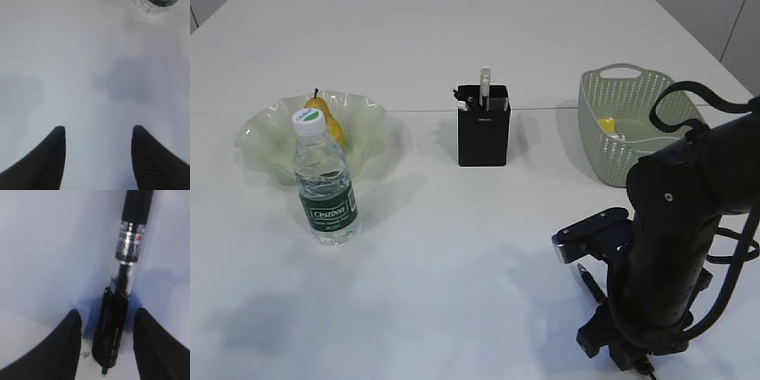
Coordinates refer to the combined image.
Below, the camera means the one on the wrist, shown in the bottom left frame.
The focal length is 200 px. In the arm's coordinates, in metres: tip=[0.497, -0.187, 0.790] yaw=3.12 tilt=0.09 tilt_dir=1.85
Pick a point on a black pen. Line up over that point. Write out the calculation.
Black pen: at (134, 229)
Going straight down, the gripper lands at: (105, 314)
Error right in the picture ≈ 0.013 m
Error up in the picture ≈ 0.052 m
Picture right, in the arm's axes = (cos(yaw), sin(yaw)) = (cos(3.12), sin(3.12)) = (-1.000, 0.022)
Picture up, in the arm's axes = (-sin(yaw), cos(yaw)) = (-0.022, -1.000)
Move = error right × picture right + error up × picture up = 0.013 × (-1.000, 0.022) + 0.052 × (-0.022, -1.000) = (-0.014, -0.052) m
Target = tip + move = (0.497, -0.187) + (-0.014, -0.052) = (0.483, -0.239) m
Distance to move = √((-0.014)² + (-0.052)²) = 0.054 m
Lined up before the move (within 0.02 m)? 0.054 ≥ 0.02, so no
